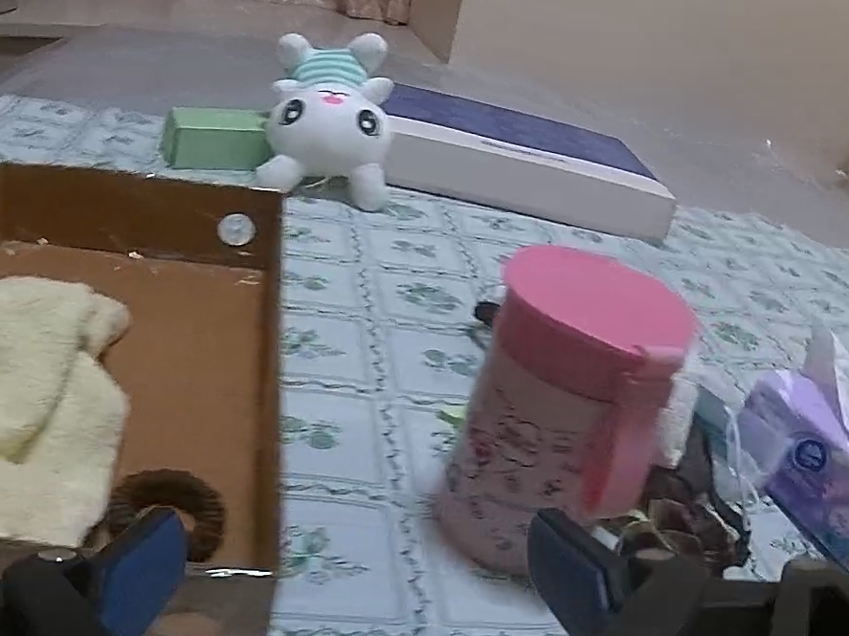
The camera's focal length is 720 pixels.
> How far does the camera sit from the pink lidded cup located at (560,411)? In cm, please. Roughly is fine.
Measured from the camera, the pink lidded cup located at (560,411) is 29 cm away.
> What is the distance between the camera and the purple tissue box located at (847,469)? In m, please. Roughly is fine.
The distance from the camera to the purple tissue box located at (847,469) is 0.35 m.
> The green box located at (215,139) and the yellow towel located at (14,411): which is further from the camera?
In this photo, of the green box located at (215,139) and the yellow towel located at (14,411), the more distant one is the green box.
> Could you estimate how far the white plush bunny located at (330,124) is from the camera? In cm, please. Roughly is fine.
Along the camera's viewing axis, the white plush bunny located at (330,124) is 66 cm out.
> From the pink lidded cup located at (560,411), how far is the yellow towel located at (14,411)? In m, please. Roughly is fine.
In the real scene, the pink lidded cup located at (560,411) and the yellow towel located at (14,411) are separated by 0.24 m, point to point.
